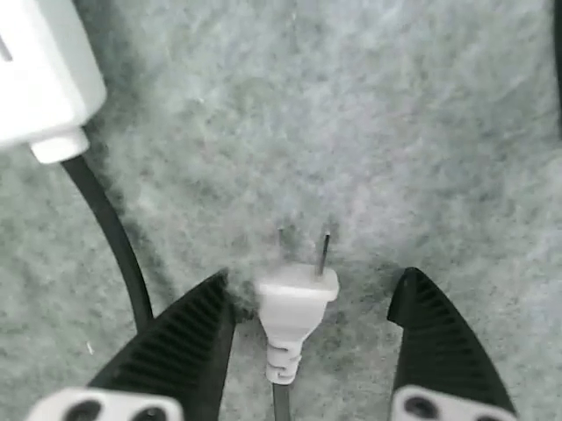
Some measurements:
Range to the point at x=226, y=115, in centimeters? Tell me briefly.
Answer: About 10.0 centimeters from the camera.
What is the distance between the camera and the outlet socket at x=35, y=79, in centimeters? Tell me briefly.
Answer: I'd estimate 7.7 centimeters.
Determine the distance from the white two-prong plug at x=298, y=299 to the outlet socket at x=35, y=79. Give it in centimeters. Tell me briefly.
Answer: About 8.2 centimeters.
